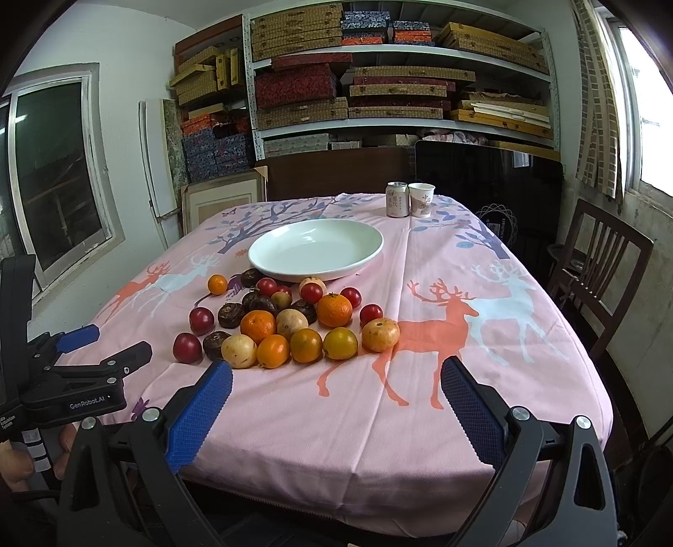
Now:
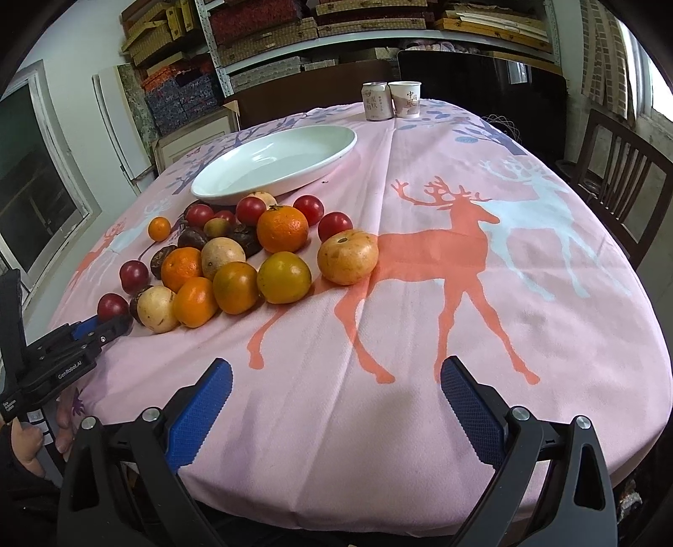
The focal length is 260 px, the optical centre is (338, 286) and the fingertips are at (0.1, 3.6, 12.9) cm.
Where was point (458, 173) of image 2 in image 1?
[455, 276]
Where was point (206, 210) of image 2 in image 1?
[272, 283]
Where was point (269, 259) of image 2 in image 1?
[332, 331]
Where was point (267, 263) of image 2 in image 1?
[331, 333]
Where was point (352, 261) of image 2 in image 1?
[386, 337]
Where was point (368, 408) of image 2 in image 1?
[394, 420]
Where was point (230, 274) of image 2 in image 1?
[304, 336]
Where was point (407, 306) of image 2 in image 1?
[415, 367]
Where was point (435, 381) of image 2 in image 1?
[431, 406]
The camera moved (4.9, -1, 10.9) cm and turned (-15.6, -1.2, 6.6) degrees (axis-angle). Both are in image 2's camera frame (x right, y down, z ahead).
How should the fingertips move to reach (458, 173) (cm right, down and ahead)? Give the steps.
In image 1: (455, 276)
Lens distortion: too large to triangulate
Depth: about 26.4 cm
Right of the camera: about 14.3 cm
Down from the camera: about -13.4 cm
Offset = (right, down, depth) - fingertips = (14.3, -13.4, 26.4) - (0.1, 3.6, 12.9) = (14.2, -17.0, 13.5) cm
Between the fingers? no
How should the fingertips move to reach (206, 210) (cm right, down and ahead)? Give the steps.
In image 1: (272, 283)
Lens distortion: too large to triangulate
Depth: about 24.1 cm
Right of the camera: about -14.0 cm
Down from the camera: about -8.1 cm
Offset = (right, down, depth) - fingertips = (-14.0, -8.1, 24.1) - (0.1, 3.6, 12.9) = (-14.1, -11.7, 11.2) cm
Between the fingers? no
